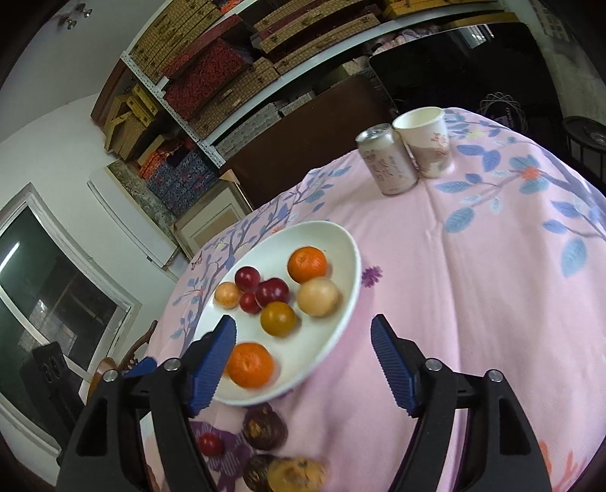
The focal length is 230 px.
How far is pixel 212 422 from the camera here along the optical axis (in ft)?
0.705

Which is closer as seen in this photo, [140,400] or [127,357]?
[140,400]

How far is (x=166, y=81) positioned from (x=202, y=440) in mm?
1428

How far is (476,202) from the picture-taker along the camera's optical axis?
194 mm

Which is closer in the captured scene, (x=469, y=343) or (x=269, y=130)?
(x=469, y=343)

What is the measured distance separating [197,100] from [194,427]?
1183 millimetres

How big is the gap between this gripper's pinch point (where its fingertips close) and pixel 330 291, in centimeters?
8.7

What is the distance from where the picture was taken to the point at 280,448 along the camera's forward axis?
15.5cm

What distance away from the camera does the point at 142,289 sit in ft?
3.870

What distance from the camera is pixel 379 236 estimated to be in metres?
0.268

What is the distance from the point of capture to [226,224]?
127.4 centimetres

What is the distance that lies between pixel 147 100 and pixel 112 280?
1110mm

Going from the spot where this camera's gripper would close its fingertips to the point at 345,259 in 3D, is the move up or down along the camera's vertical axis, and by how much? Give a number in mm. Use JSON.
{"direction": "up", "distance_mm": 35}

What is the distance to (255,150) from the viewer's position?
3.465 feet

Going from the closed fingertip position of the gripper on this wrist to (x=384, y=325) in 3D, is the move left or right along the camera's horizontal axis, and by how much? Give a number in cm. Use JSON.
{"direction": "right", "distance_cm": 3.6}

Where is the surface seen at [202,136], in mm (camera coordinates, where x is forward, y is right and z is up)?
(1029, -538, 648)

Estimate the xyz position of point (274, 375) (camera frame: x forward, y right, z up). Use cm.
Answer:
(21.2, -3.0, -11.7)

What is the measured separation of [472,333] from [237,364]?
20.1 centimetres

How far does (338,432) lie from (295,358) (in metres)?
0.087

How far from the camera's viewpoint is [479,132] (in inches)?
9.81

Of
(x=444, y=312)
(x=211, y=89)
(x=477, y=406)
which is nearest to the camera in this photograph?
(x=477, y=406)

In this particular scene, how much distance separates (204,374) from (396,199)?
302 mm

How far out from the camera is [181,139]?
1407 mm

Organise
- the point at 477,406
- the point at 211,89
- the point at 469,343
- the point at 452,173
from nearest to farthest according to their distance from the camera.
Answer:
the point at 477,406
the point at 469,343
the point at 452,173
the point at 211,89

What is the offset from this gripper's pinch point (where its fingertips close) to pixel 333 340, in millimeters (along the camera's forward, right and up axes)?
(39, 21, -26)

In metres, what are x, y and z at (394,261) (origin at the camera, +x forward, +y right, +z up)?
(0.230, 0.093, -0.003)
